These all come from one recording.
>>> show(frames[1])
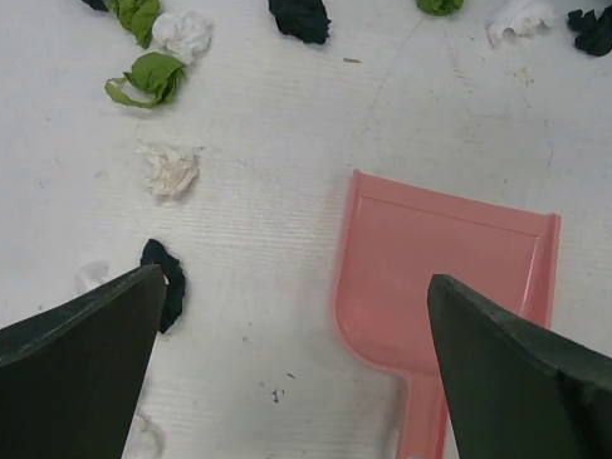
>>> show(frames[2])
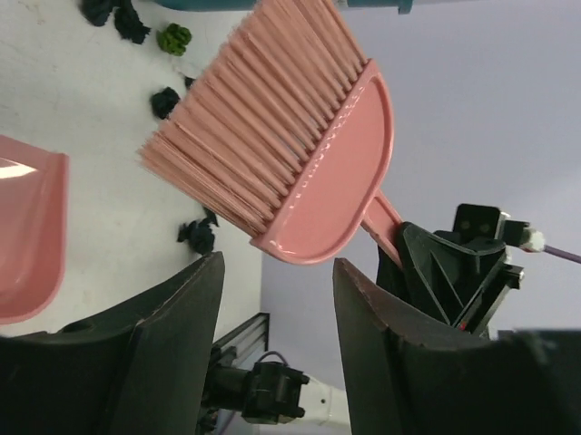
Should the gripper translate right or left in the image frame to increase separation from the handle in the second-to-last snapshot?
left
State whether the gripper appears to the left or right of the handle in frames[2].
left
